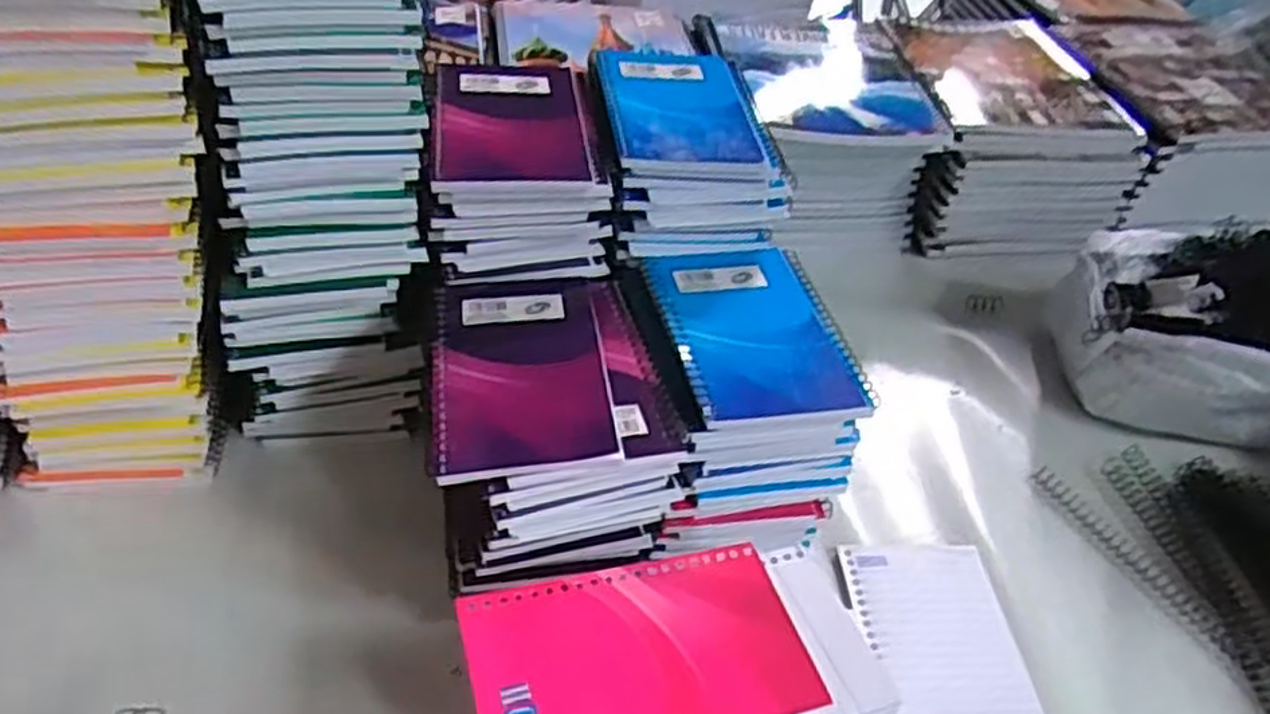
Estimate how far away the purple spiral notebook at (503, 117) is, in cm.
50.4
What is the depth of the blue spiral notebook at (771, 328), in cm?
48.7
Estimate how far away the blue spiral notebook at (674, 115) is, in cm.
53.7
